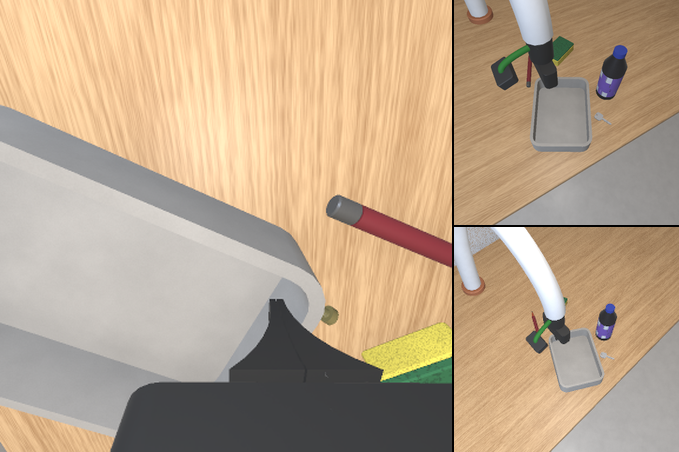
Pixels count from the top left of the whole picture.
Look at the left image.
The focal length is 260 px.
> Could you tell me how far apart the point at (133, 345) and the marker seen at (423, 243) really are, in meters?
0.194 m
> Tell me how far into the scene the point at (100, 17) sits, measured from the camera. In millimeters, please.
118 mm
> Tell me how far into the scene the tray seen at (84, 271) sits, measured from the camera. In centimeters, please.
16.4 cm
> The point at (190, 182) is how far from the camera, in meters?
0.145 m
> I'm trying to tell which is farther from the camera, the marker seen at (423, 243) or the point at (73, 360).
The point at (73, 360)
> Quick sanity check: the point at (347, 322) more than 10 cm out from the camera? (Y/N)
Y
